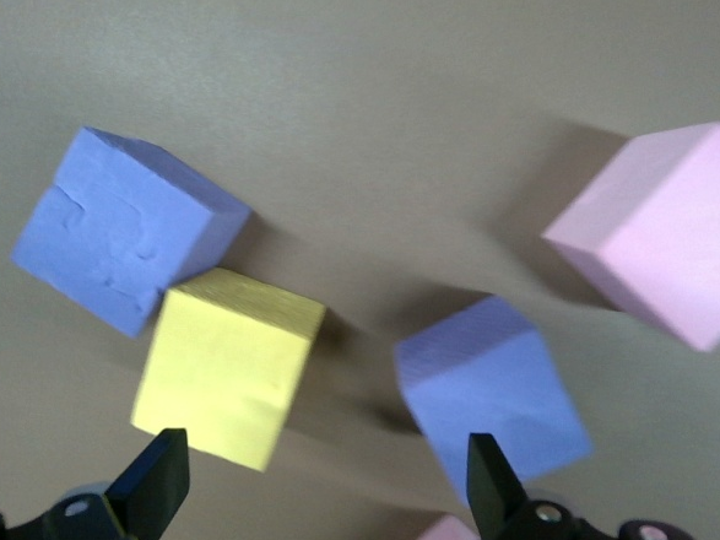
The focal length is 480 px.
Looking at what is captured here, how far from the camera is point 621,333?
24.4cm

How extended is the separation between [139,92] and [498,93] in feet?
0.570

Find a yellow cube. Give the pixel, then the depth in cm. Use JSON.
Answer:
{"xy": [226, 365], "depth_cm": 19.0}

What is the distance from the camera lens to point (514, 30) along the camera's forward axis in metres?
0.222

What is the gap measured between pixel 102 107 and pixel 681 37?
0.277 metres

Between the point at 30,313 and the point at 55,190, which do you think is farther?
the point at 30,313

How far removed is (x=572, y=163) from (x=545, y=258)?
0.156ft

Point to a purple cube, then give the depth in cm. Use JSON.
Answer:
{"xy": [667, 230], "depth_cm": 17.6}

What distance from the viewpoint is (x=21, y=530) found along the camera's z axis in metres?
0.102

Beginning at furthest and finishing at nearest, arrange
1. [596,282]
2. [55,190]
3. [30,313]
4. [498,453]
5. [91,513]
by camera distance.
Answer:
[30,313] → [596,282] → [55,190] → [498,453] → [91,513]

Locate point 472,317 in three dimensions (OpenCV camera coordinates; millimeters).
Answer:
(54, 23, 228)

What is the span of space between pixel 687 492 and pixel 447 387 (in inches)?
6.93

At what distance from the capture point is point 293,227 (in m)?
0.239

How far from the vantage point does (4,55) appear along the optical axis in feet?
0.754

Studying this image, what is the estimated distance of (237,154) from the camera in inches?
9.23

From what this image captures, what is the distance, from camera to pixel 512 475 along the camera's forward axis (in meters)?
0.123

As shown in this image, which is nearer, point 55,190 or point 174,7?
point 55,190

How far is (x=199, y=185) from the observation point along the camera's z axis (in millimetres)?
211

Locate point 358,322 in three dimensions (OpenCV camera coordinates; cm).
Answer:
(-0.1, 2.7, 24.6)
